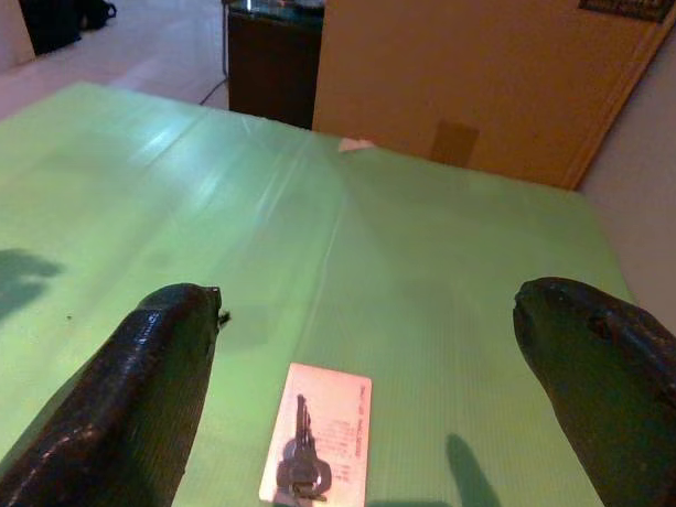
1. Please report the distance between the lens and the white card at [323, 438].
Approx. 237 millimetres
2. Tell me the distance from the viewpoint to the spot at [443, 69].
Approx. 460 millimetres
3. From the white card at [323, 438], how far is the spot at [365, 328]?
Approx. 86 millimetres
4. what depth is the spot at [613, 407] at
Approx. 72 millimetres
5. Depth of the spot at [269, 127] minus depth of the spot at [365, 328]?
Approx. 212 millimetres
6. Checking: how far is the spot at [333, 126] from my camera right now?
Approx. 522 millimetres
7. I'd like the distance from the camera to the spot at [475, 197].
Approx. 467 millimetres
8. In this picture, how far from the camera is the spot at [180, 170]?
Approx. 422 millimetres
